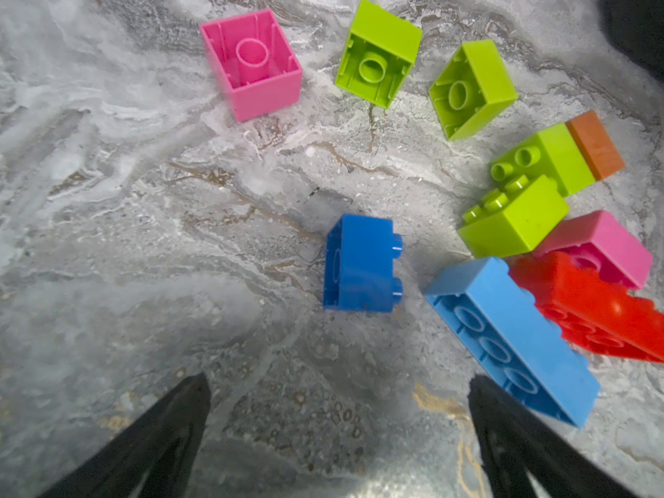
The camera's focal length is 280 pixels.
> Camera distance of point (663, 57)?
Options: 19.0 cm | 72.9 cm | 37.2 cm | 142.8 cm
19.0 cm
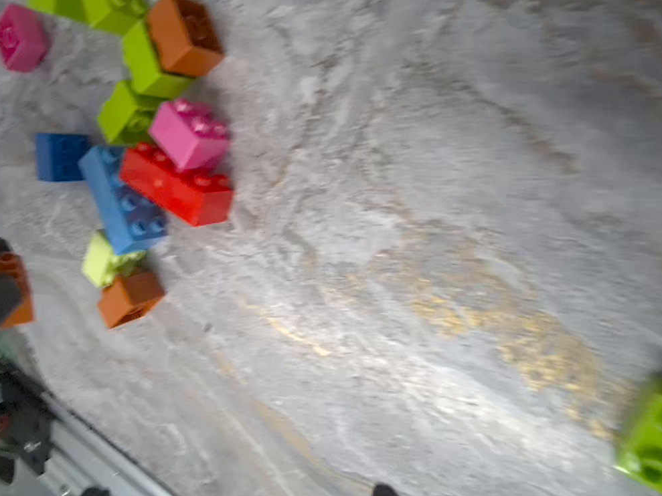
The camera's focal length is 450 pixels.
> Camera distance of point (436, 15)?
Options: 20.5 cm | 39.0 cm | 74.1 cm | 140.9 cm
20.5 cm
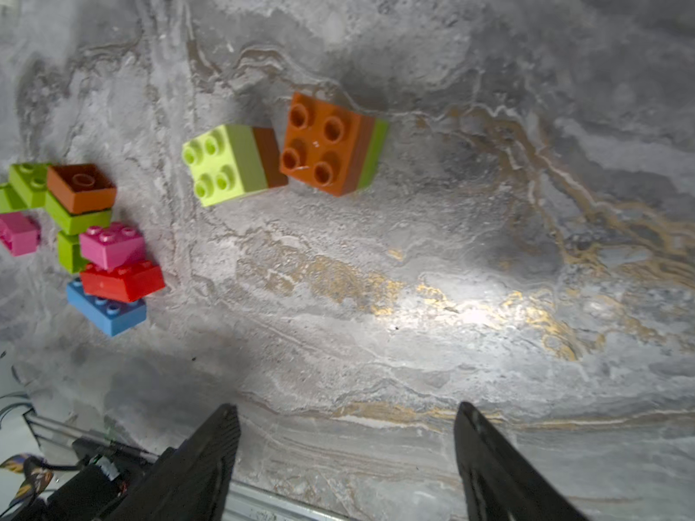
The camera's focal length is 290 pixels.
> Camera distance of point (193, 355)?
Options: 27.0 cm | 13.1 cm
27.0 cm
